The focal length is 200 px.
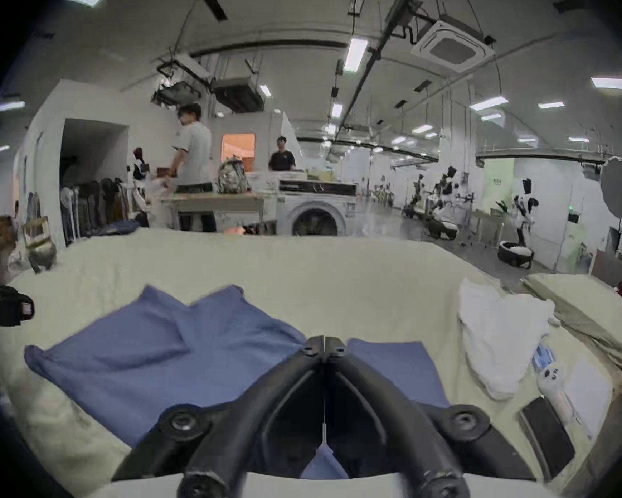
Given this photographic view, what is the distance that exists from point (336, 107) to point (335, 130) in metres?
1.221

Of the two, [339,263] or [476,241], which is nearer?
[339,263]

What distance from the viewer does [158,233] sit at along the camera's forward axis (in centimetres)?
88.3

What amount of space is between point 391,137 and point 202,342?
8604 mm

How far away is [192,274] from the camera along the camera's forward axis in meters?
0.527

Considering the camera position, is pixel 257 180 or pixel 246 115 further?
pixel 246 115

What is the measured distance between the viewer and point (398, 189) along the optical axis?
6.941m

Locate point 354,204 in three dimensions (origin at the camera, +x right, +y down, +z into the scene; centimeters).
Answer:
(31.7, -32.4, 144.5)

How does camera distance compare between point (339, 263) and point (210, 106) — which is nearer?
point (339, 263)

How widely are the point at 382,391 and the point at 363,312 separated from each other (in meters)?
0.368

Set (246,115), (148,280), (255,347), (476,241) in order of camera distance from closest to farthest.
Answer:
(255,347)
(148,280)
(476,241)
(246,115)

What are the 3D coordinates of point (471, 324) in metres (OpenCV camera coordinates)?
(0.336, 0.162, 0.319)

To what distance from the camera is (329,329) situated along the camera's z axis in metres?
0.364

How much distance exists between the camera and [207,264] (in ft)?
1.950

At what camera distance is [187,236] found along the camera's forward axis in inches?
34.35

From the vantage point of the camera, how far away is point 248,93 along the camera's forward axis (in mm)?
4154

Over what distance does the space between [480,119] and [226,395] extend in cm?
856.1

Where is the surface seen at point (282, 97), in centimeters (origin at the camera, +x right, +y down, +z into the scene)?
(-114.8, -568.7, 628.9)

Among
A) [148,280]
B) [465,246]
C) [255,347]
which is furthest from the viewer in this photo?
[465,246]

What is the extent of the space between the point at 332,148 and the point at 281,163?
4325mm

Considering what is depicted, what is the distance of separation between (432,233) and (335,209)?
3.203 meters

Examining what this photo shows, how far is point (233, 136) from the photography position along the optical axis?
221.54 inches

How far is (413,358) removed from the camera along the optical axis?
277mm
